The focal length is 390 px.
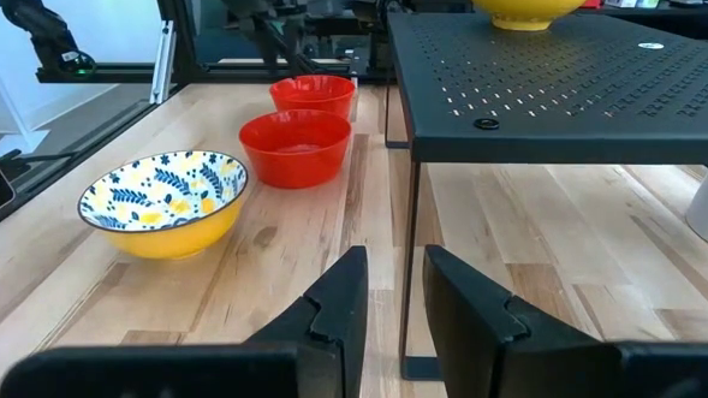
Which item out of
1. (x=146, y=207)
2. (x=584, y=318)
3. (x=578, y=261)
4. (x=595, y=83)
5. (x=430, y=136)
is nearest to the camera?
(x=430, y=136)

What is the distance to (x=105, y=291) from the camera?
11.47 inches

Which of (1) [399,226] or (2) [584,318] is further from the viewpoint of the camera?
(1) [399,226]

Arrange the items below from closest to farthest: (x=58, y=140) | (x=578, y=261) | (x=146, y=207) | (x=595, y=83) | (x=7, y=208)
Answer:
(x=595, y=83) → (x=578, y=261) → (x=146, y=207) → (x=7, y=208) → (x=58, y=140)

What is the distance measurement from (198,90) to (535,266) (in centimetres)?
62.2

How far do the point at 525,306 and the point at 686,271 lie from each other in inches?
12.76

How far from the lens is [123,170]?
0.327 m

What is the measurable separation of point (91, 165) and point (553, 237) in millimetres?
504

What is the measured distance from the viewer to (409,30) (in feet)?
1.040

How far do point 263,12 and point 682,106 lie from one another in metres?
0.488

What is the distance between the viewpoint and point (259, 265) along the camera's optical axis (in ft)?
1.026

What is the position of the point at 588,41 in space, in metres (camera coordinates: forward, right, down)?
(0.283, 0.174, -0.117)

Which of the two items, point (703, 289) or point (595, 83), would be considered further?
point (703, 289)

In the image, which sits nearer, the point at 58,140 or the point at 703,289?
the point at 703,289

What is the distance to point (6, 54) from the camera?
5.698ft

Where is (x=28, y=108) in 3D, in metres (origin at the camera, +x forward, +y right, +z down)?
(1.805, -1.504, -0.416)

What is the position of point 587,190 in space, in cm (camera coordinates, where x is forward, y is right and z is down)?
(39.3, 23.8, -0.9)

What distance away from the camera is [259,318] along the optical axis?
0.267 metres

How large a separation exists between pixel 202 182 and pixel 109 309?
0.126m

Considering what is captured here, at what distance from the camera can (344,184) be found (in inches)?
16.28

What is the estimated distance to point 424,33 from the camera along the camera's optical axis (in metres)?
0.312

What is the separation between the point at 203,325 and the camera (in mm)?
264

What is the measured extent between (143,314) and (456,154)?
0.243 meters
